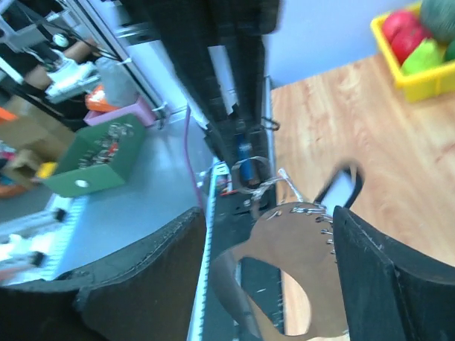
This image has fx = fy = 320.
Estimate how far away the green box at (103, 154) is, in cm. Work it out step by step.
True span ≈ 23.7 cm
Edge pixels: (74, 197), (130, 115)
Span in pixels = √((130 - 74)² + (197 - 115)²) = 99 px
Distance from the camera = focal length · true span / span in pixels = 320 · 23.7 / 99 = 76.6 cm
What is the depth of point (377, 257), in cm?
8.6
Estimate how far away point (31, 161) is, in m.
2.656
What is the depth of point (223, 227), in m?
0.538
